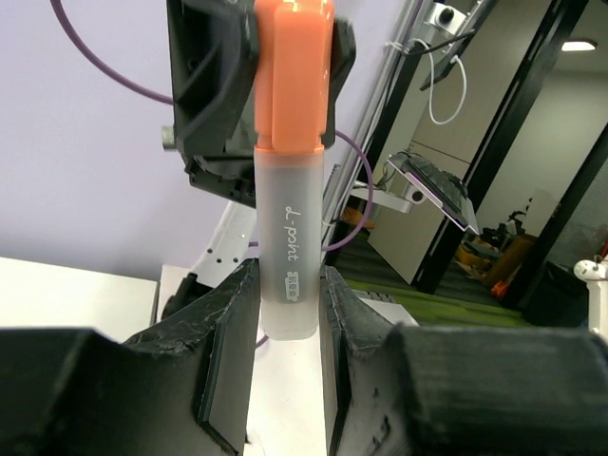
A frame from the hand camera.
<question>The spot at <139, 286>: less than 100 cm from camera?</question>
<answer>yep</answer>
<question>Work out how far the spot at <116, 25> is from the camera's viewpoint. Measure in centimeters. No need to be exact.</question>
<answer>57 cm</answer>
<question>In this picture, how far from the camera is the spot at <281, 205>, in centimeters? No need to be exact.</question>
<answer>13 cm</answer>
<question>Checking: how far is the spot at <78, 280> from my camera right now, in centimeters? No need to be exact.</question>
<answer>63 cm</answer>
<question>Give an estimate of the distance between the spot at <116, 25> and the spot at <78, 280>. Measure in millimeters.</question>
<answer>419 mm</answer>
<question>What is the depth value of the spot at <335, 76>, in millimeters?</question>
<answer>119 mm</answer>
